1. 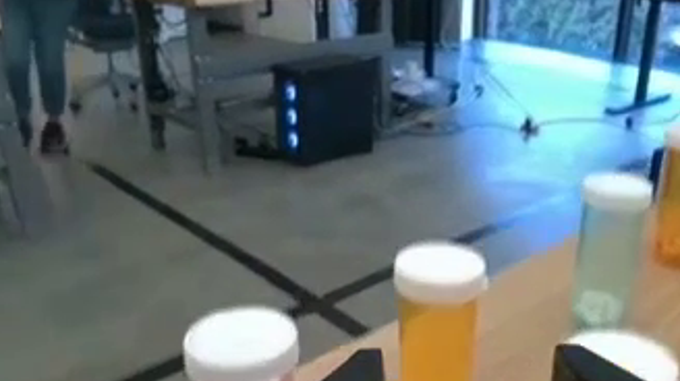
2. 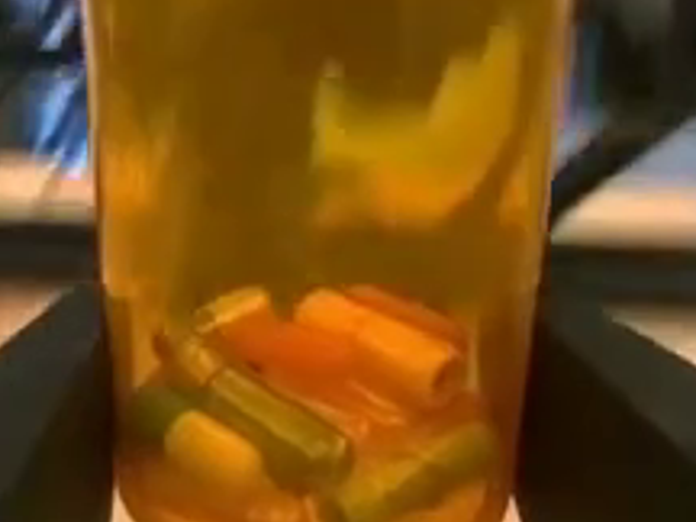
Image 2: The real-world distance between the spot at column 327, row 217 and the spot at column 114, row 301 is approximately 0.02 m.
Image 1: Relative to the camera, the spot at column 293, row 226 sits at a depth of 2.70 m.
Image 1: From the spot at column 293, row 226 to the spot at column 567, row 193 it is 1.22 m.
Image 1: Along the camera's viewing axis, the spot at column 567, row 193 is 2.93 m out.
